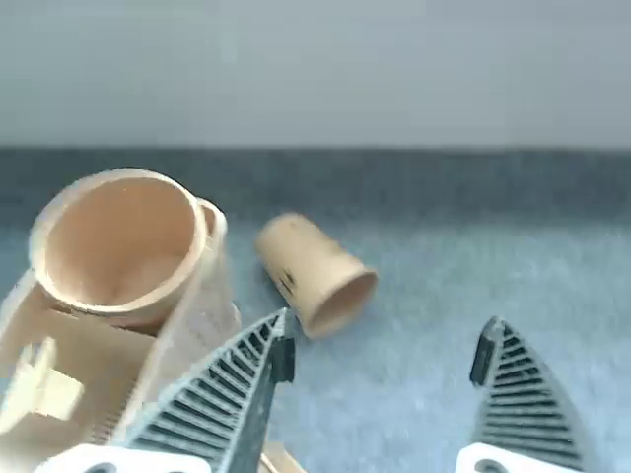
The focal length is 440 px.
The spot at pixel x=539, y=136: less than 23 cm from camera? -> no
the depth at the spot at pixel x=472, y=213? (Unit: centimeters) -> approximately 42.8 cm
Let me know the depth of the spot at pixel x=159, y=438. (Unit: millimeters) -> approximately 80 mm
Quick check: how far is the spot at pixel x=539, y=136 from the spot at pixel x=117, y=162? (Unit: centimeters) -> approximately 44.2 cm
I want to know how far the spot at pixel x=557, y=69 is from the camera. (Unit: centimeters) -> approximately 38.8 cm
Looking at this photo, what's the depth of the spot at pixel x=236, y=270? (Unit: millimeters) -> approximately 400 mm
